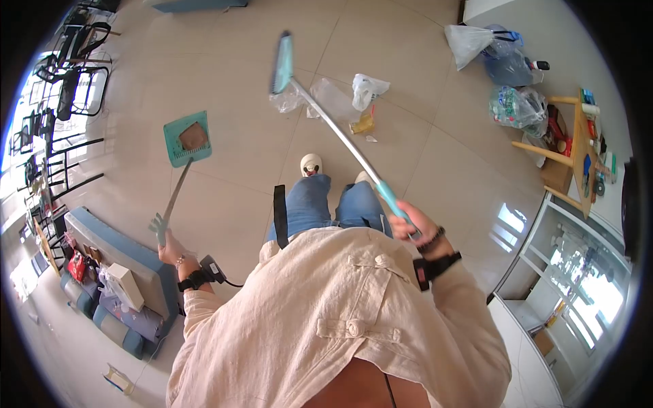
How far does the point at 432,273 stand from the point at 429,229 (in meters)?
0.086

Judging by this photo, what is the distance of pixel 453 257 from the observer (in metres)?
0.341

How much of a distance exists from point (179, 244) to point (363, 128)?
0.985m

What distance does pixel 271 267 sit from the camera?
0.735 ft

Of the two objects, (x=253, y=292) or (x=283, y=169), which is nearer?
(x=253, y=292)

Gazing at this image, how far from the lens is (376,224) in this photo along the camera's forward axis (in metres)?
0.564

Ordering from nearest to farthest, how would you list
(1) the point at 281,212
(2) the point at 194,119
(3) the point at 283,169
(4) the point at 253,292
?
1. (4) the point at 253,292
2. (1) the point at 281,212
3. (2) the point at 194,119
4. (3) the point at 283,169

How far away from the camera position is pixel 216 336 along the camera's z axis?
0.544 ft

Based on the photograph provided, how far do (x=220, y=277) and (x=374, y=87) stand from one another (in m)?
1.041

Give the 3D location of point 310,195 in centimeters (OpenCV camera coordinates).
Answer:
(-3.5, -5.6, 70.6)

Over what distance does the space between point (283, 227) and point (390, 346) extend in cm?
33.7

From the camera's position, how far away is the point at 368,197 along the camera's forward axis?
2.204 feet

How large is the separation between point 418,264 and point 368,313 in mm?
235

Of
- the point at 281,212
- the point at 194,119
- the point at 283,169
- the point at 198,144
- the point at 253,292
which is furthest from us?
the point at 283,169

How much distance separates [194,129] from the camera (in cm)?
86.9

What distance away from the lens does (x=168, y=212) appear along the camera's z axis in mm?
464

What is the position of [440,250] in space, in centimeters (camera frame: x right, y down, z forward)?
(23.4, 7.6, 35.5)

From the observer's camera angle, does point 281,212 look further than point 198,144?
No

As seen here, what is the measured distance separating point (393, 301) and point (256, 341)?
0.135 metres

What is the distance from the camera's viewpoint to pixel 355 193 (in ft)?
2.428

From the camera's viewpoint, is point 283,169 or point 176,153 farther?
point 283,169

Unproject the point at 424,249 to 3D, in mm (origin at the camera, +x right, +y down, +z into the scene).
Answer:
(207, 76, 378)

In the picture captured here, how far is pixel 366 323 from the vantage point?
6.47 inches
